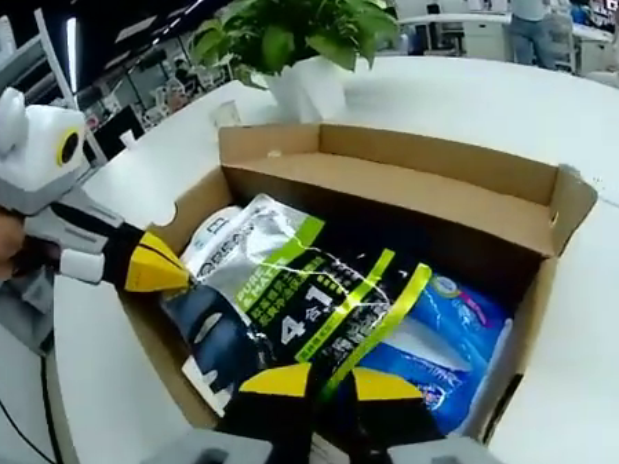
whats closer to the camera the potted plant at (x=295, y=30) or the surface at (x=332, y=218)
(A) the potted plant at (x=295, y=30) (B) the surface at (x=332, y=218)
B

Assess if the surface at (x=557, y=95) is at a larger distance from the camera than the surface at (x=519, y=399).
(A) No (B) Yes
B

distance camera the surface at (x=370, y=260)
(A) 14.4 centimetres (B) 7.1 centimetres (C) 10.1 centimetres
A

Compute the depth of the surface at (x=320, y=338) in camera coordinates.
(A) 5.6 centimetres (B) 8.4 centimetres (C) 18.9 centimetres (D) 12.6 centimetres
D

